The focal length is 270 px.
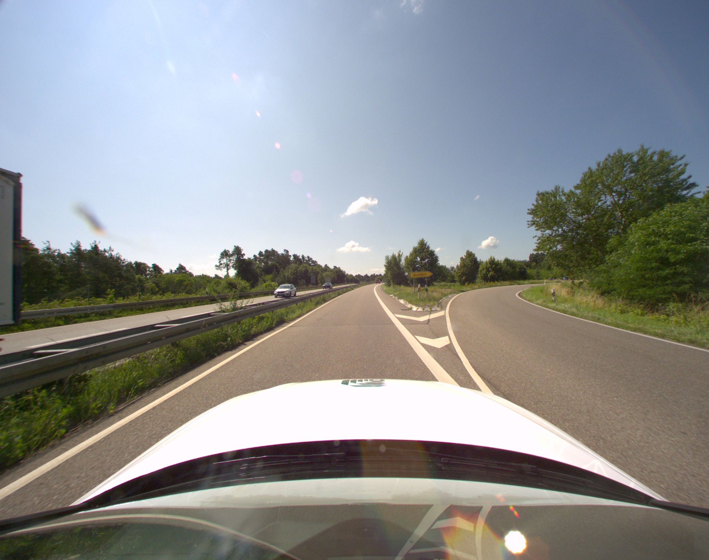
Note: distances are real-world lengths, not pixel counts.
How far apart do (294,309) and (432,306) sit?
279 inches

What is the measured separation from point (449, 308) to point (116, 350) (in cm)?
1317

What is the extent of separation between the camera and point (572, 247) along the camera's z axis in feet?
115

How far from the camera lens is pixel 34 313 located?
224 inches

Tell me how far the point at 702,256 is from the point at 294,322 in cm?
2106

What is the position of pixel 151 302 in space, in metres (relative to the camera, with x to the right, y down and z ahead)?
(-13.90, 1.55, 17.71)

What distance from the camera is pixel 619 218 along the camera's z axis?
1070 inches

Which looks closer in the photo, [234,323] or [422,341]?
[422,341]

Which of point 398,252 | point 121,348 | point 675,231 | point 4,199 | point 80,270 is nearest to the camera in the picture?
point 121,348

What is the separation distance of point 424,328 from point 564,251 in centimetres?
3758

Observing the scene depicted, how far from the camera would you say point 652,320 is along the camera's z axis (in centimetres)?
924

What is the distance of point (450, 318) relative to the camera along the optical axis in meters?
10.4

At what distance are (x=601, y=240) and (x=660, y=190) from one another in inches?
339

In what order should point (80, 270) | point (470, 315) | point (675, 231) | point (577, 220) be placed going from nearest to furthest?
point (80, 270)
point (470, 315)
point (675, 231)
point (577, 220)

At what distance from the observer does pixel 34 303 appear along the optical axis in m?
5.71

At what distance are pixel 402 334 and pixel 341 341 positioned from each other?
1884mm

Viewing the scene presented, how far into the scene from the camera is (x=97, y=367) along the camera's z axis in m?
3.54

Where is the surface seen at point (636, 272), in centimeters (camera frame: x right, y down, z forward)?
(1955, -39, 1872)

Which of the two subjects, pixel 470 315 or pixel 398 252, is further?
pixel 398 252

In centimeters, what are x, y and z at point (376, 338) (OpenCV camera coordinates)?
(46, 161, 716)

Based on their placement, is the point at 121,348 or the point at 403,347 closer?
the point at 121,348

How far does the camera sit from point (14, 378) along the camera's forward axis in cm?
268

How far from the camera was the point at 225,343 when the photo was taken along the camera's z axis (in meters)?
6.25
